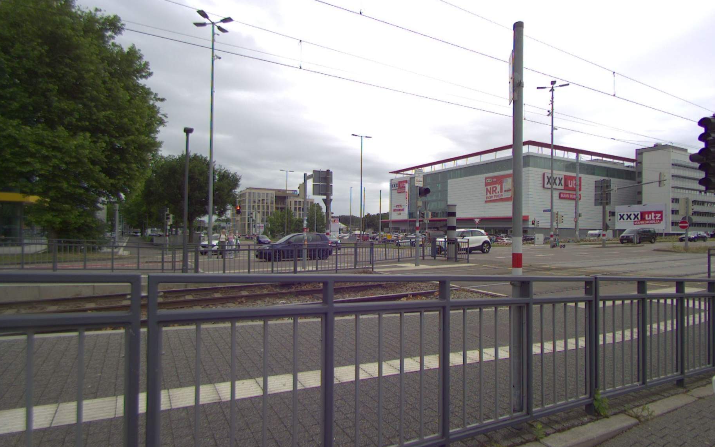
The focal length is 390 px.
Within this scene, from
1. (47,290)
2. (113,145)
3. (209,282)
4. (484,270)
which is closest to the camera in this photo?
(47,290)

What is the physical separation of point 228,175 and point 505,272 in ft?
137

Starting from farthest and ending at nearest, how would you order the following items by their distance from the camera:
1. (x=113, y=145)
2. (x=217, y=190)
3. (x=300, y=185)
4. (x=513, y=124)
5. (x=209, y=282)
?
(x=217, y=190) > (x=113, y=145) > (x=300, y=185) > (x=209, y=282) > (x=513, y=124)

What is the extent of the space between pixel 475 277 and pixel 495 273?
130cm

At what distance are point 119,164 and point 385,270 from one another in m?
22.0

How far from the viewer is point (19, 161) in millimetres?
23256

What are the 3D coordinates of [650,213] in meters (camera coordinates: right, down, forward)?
(51.26, -1.63, 67.63)

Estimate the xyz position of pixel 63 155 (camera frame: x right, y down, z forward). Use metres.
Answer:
(-17.20, -3.82, 22.59)

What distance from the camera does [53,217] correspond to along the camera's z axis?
23840mm

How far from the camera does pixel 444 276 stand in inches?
445

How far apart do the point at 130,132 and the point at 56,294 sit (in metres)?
21.6

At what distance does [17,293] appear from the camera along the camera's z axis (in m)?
8.42

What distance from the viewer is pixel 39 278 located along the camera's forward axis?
909 centimetres

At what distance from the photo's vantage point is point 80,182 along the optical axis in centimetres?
2786

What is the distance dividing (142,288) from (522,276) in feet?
33.5

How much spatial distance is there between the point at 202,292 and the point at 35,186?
20604 mm

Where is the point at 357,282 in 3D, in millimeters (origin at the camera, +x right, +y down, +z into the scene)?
(1, 1484, 10063)

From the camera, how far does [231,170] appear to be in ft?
156

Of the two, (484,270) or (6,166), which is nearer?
(484,270)

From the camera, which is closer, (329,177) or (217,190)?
(329,177)

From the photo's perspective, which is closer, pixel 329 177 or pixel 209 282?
pixel 209 282

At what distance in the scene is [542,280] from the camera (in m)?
10.5

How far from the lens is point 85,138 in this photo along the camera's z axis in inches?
922
